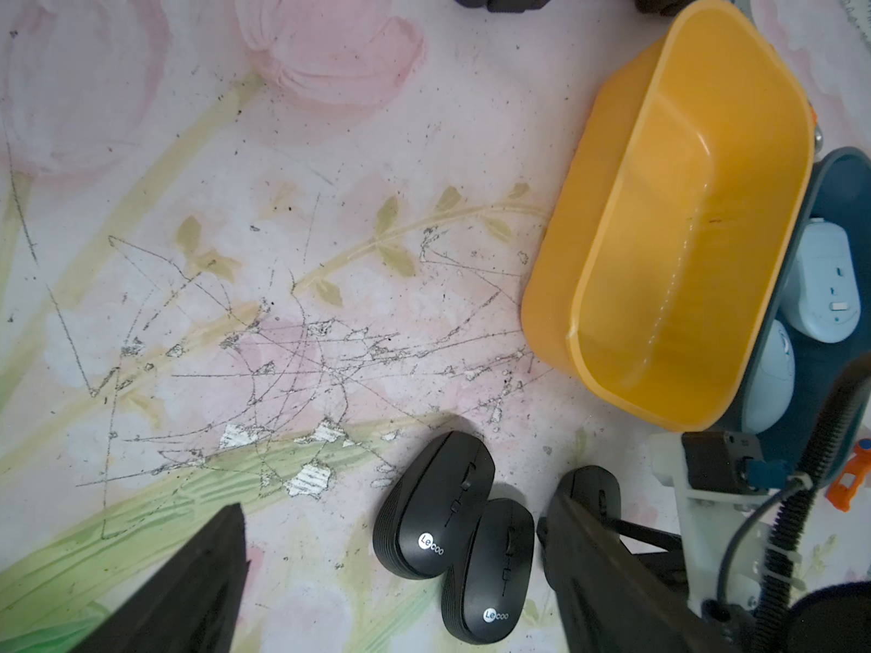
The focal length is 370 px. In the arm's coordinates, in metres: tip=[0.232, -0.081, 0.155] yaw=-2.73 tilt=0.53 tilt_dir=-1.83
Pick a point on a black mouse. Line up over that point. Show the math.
Black mouse: at (430, 511)
Where the gripper would land: (322, 392)
Gap right in the image ≈ 0.061 m
Gap up in the image ≈ -0.069 m
Image right, in the arm's axes = (cos(yaw), sin(yaw)) = (cos(-2.73), sin(-2.73)) = (-0.916, -0.400)
Image up, in the arm's axes = (-sin(yaw), cos(yaw)) = (0.400, -0.916)
Move = gap right × image right + gap up × image up = 0.061 × (-0.916, -0.400) + (-0.069) × (0.400, -0.916) = (-0.083, 0.039) m
Goal = tip + move = (0.232, -0.081) + (-0.083, 0.039) = (0.149, -0.042) m
Distance to move = √((-0.083)² + 0.039²) = 0.092 m
Lined up before moving (within 0.02 m)? 0.092 ≥ 0.02, so no
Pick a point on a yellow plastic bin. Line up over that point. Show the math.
Yellow plastic bin: at (673, 219)
Where the gripper would land: (322, 392)
Gap right in the image ≈ 0.295 m
Gap up in the image ≈ 0.117 m
Image right, in the arm's axes = (cos(yaw), sin(yaw)) = (cos(-2.73), sin(-2.73)) = (-0.916, -0.400)
Image up, in the arm's axes = (-sin(yaw), cos(yaw)) = (0.400, -0.916)
Move = gap right × image right + gap up × image up = 0.295 × (-0.916, -0.400) + 0.117 × (0.400, -0.916) = (-0.223, -0.225) m
Goal = tip + move = (0.232, -0.081) + (-0.223, -0.225) = (0.009, -0.306) m
Distance to move = √((-0.223)² + (-0.225)²) = 0.317 m
Lined up before moving (within 0.02 m)? 0.317 ≥ 0.02, so no
